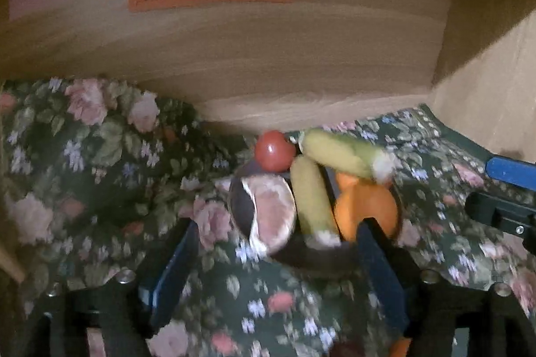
**Compared with 2.7 in, is the red tomato at pixel (274, 152) narrower? Answer yes or no.**
Yes.

**With an aperture of 0.7 in, is the gripper too narrow for the peeled pomelo wedge? Answer yes or no.**
Yes.

**Does sliding the red tomato at pixel (274, 152) across to the floral cloth at pixel (78, 170) bring it closer to the camera or take it farther from the camera?**
Closer.

